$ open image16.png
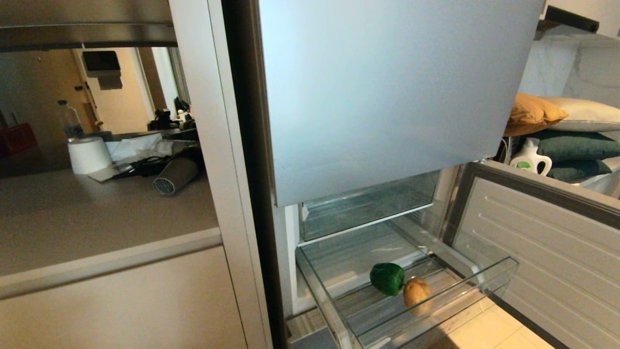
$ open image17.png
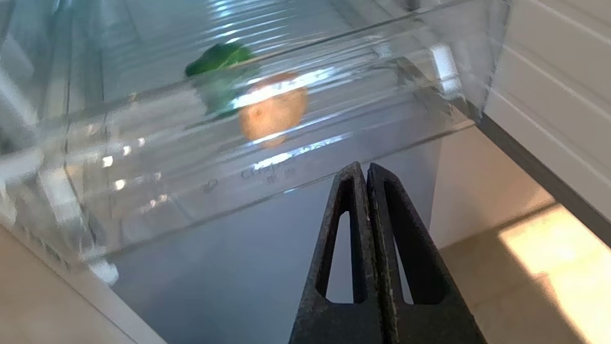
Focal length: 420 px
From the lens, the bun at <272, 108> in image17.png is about 39.0 cm away.
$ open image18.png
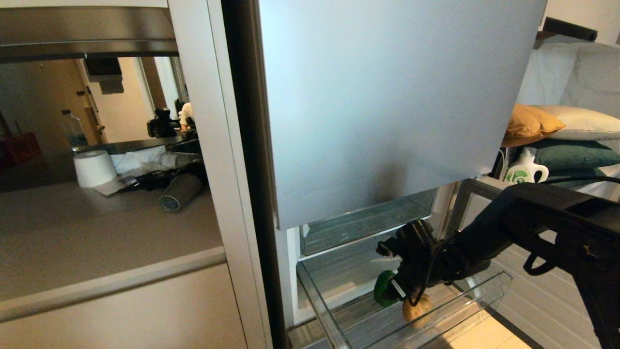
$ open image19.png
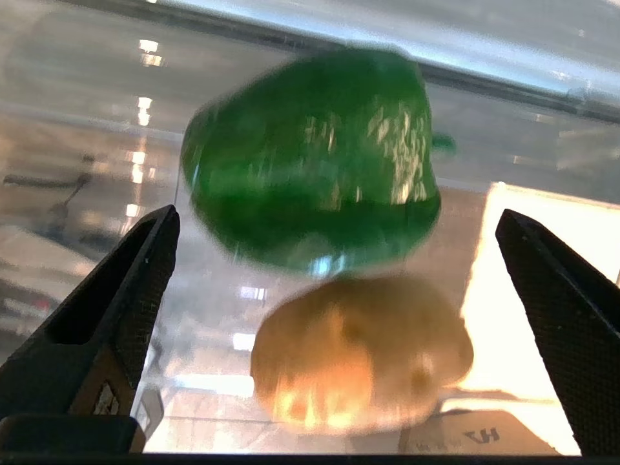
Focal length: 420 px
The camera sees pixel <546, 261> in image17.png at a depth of 111.8 cm.
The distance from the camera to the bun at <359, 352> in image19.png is 14.1 cm.
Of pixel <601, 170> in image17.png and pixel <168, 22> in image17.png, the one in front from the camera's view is pixel <601, 170> in image17.png.
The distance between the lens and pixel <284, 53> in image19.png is 24.9 cm.
